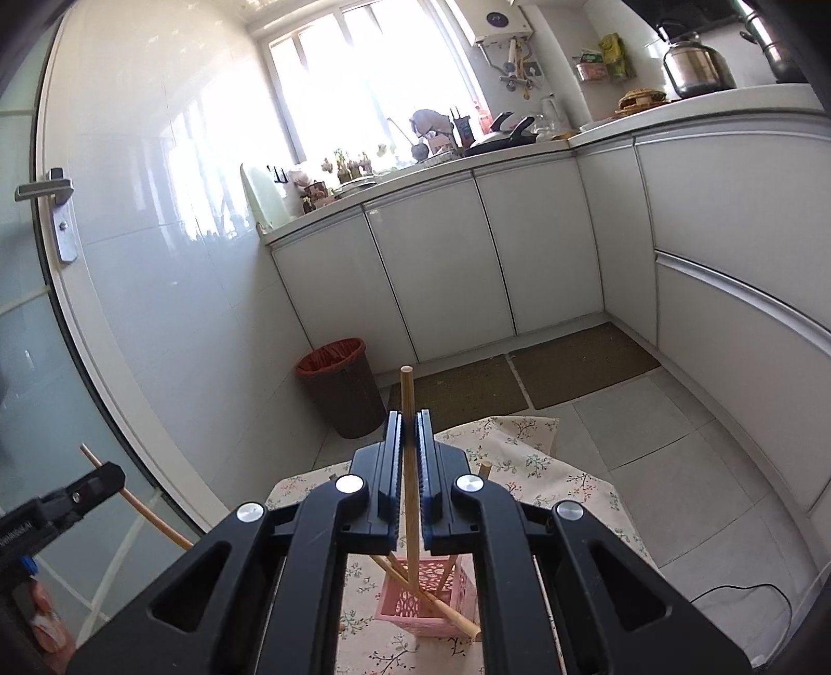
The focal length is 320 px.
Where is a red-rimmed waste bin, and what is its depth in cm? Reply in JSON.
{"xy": [336, 376], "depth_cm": 98.1}
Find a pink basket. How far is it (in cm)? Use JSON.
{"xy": [399, 608], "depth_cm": 22.8}
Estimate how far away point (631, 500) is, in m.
0.512
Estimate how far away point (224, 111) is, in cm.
86.7
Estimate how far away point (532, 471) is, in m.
0.428
